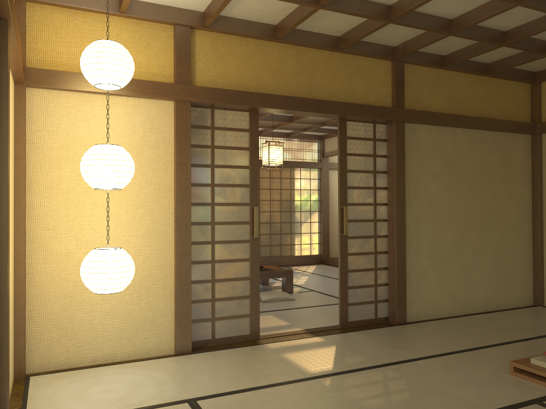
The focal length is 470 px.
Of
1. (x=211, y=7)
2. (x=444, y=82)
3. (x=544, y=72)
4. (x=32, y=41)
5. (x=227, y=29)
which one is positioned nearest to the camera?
(x=32, y=41)

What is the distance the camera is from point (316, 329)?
16.2 feet

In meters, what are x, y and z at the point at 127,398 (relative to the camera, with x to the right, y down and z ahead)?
(-0.97, 1.29, 3.15)

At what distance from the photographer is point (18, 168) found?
3567 mm

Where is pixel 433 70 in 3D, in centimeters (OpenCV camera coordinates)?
(186, -156, 548)

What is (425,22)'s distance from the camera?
169 inches

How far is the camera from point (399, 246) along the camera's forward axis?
517cm

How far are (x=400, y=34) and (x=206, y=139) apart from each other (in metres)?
2.25

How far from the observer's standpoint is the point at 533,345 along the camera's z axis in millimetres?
4302

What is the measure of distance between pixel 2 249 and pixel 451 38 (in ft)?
14.9

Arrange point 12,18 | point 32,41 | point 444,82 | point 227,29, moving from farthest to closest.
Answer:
point 444,82 → point 227,29 → point 32,41 → point 12,18

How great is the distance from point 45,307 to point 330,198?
8.10 m

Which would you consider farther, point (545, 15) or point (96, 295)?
point (545, 15)

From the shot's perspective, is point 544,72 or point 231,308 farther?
point 544,72

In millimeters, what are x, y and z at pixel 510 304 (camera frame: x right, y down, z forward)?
(3004, 1271, 5980)

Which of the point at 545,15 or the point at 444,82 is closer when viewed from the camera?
the point at 545,15

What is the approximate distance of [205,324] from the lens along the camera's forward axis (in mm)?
4406

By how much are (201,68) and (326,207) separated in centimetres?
708

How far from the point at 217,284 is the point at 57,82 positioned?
7.24 feet

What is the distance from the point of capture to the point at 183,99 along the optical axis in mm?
4148

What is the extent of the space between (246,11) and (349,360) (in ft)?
10.4

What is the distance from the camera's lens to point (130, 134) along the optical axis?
13.2ft

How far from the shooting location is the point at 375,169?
17.3 feet
